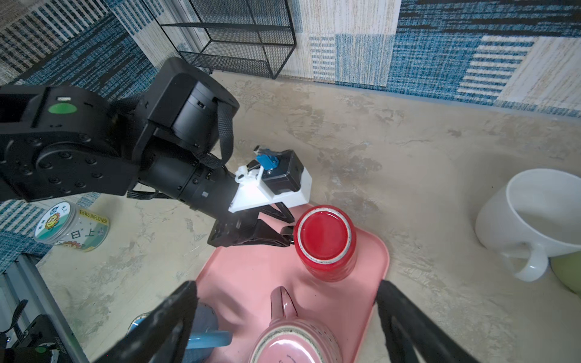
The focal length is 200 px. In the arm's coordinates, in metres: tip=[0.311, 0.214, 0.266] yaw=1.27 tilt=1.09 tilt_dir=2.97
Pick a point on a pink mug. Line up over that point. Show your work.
Pink mug: pixel (295, 341)
Where the gripper would land: (327, 317)
Error right in the image ≈ -0.024 m
Error up in the image ≈ -0.020 m
Image right, in the arm's axes = (cos(yaw), sin(yaw)) = (cos(1.27), sin(1.27)) = (0.296, 0.955)
Image up, in the arm's axes = (-sin(yaw), cos(yaw)) = (-0.955, 0.296)
Move = error right × image right + error up × image up = -0.024 × (0.296, 0.955) + (-0.020) × (-0.955, 0.296) = (0.012, -0.029) m
Goal = tip + move = (0.311, 0.214) + (0.012, -0.029) = (0.323, 0.185) m
Distance to move = √(0.012² + (-0.029)²) = 0.031 m
Lined up to begin with (within 0.02 m)? 0.031 ≥ 0.02, so no
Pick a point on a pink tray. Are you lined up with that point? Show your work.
Pink tray: pixel (239, 277)
Where the gripper would land: (327, 317)
Error right in the image ≈ -0.144 m
Error up in the image ≈ 0.058 m
Image right, in the arm's axes = (cos(yaw), sin(yaw)) = (cos(1.27), sin(1.27)) = (0.296, 0.955)
Image up, in the arm's axes = (-sin(yaw), cos(yaw)) = (-0.955, 0.296)
Move = error right × image right + error up × image up = -0.144 × (0.296, 0.955) + 0.058 × (-0.955, 0.296) = (-0.098, -0.120) m
Goal = tip + move = (0.311, 0.214) + (-0.098, -0.120) = (0.213, 0.094) m
Distance to move = √((-0.098)² + (-0.120)²) = 0.155 m
Lined up (within 0.02 m)? 0.155 ≥ 0.02, so no
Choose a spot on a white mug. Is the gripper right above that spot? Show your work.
White mug: pixel (525, 224)
Where the gripper would land: (327, 317)
Error right in the image ≈ 0.217 m
Error up in the image ≈ 0.069 m
Image right, in the arm's axes = (cos(yaw), sin(yaw)) = (cos(1.27), sin(1.27)) = (0.296, 0.955)
Image up, in the arm's axes = (-sin(yaw), cos(yaw)) = (-0.955, 0.296)
Move = error right × image right + error up × image up = 0.217 × (0.296, 0.955) + 0.069 × (-0.955, 0.296) = (-0.002, 0.228) m
Goal = tip + move = (0.311, 0.214) + (-0.002, 0.228) = (0.309, 0.442) m
Distance to move = √((-0.002)² + 0.228²) = 0.228 m
Lined up (within 0.02 m)? 0.228 ≥ 0.02, so no
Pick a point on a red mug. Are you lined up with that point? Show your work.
Red mug: pixel (323, 233)
Where the gripper would land: (327, 317)
Error right in the image ≈ 0.013 m
Error up in the image ≈ 0.085 m
Image right, in the arm's axes = (cos(yaw), sin(yaw)) = (cos(1.27), sin(1.27)) = (0.296, 0.955)
Image up, in the arm's axes = (-sin(yaw), cos(yaw)) = (-0.955, 0.296)
Move = error right × image right + error up × image up = 0.013 × (0.296, 0.955) + 0.085 × (-0.955, 0.296) = (-0.077, 0.038) m
Goal = tip + move = (0.311, 0.214) + (-0.077, 0.038) = (0.234, 0.252) m
Distance to move = √((-0.077)² + 0.038²) = 0.086 m
Lined up (within 0.02 m)? 0.086 ≥ 0.02, so no
